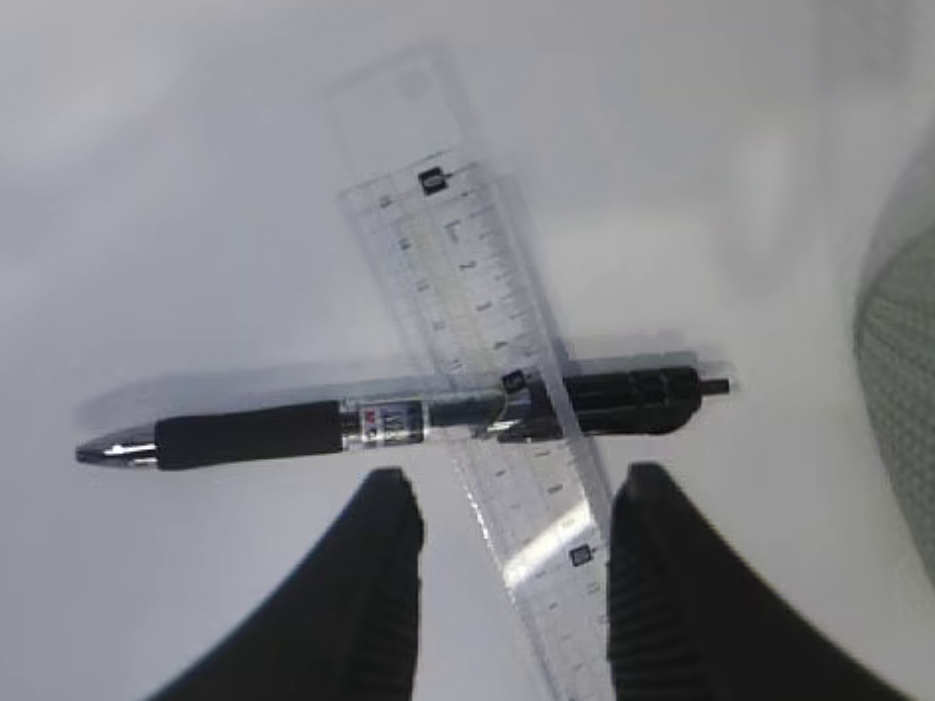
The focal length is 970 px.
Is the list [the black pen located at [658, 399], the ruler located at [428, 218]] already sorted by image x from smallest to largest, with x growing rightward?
no
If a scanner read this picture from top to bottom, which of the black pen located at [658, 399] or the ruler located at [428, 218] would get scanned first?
the ruler
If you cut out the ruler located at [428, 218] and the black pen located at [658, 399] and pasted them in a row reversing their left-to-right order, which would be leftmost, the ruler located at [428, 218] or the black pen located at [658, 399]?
the black pen
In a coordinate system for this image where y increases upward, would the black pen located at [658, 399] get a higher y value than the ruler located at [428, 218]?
no
